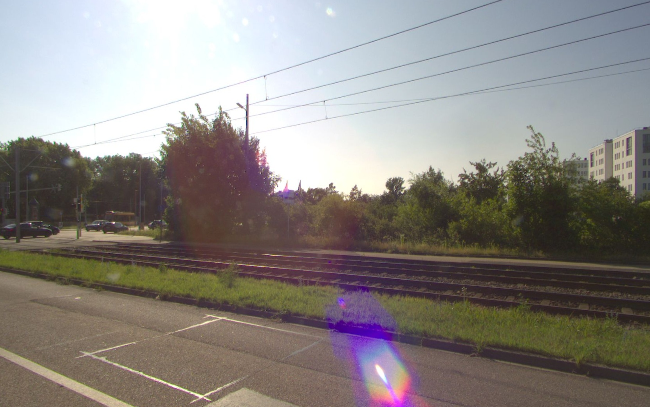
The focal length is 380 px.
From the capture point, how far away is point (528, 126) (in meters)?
18.6

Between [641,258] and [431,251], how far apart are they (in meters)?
8.41

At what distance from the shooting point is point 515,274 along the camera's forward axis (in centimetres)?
1208

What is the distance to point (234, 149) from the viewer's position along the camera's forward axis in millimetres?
29037

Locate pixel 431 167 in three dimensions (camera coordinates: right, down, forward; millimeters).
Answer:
(20993, -6763, 77825)

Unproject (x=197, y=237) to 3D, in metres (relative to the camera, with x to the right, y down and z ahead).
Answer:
(-10.52, 2.69, 31.19)

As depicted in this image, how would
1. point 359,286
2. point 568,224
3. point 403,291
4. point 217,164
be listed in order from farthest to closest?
point 217,164
point 568,224
point 359,286
point 403,291

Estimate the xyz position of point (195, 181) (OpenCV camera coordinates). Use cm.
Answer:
(-1120, -179, 3275)

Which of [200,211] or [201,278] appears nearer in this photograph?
[201,278]

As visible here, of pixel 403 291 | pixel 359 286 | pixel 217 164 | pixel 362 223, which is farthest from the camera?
pixel 217 164

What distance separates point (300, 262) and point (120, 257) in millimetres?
9168

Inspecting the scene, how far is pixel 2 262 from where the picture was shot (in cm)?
1238

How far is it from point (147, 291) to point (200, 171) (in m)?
23.3

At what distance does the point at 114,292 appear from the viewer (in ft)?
27.7

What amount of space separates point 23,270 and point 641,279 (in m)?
18.1

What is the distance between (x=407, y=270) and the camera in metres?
13.9

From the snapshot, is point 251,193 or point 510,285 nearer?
point 510,285

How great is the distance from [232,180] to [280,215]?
179 inches

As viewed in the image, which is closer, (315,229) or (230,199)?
(315,229)

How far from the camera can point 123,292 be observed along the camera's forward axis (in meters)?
8.38

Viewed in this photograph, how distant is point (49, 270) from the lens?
1055cm

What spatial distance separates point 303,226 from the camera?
26.9 meters

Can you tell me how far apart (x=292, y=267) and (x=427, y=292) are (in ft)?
19.5
